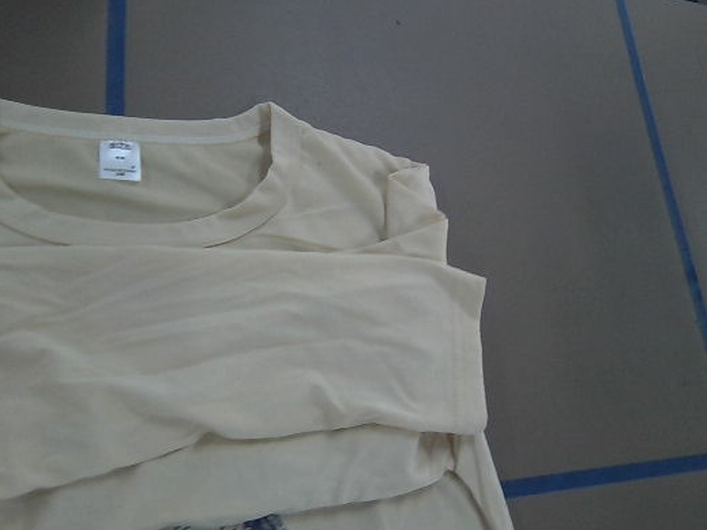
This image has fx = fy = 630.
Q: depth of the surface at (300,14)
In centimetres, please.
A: Roughly 42.6 centimetres.
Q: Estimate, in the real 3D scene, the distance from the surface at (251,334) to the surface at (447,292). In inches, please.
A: Roughly 4.7 inches.
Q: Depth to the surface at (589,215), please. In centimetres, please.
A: Around 45.0 centimetres.
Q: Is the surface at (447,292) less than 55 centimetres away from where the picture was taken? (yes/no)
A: Yes
